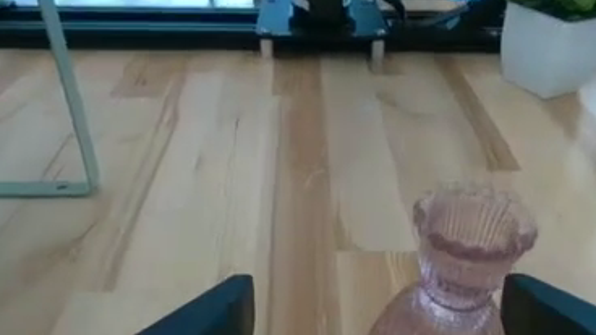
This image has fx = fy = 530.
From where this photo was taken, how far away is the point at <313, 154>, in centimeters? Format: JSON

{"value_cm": 38}

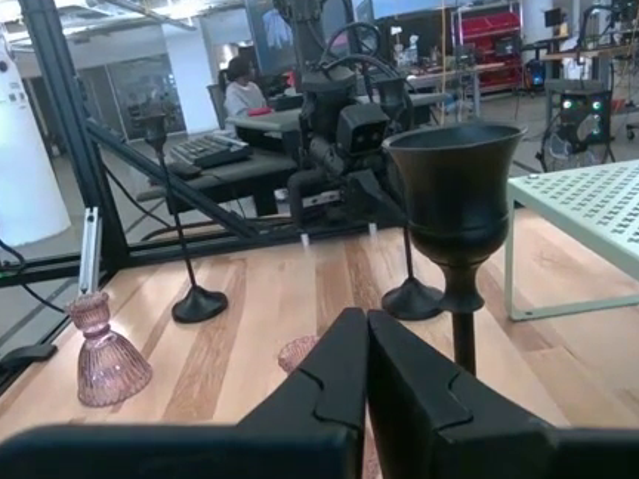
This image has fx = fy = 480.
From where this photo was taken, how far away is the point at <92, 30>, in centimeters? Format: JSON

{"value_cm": 368}

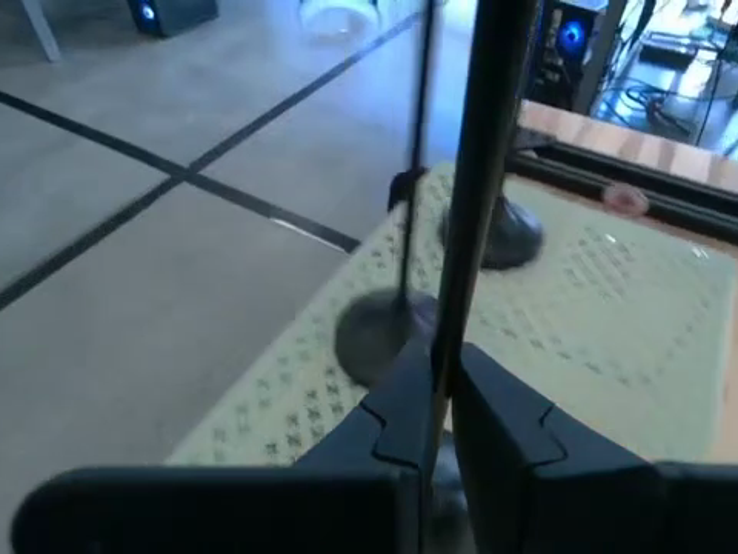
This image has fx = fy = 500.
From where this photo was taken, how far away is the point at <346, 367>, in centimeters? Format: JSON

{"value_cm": 26}

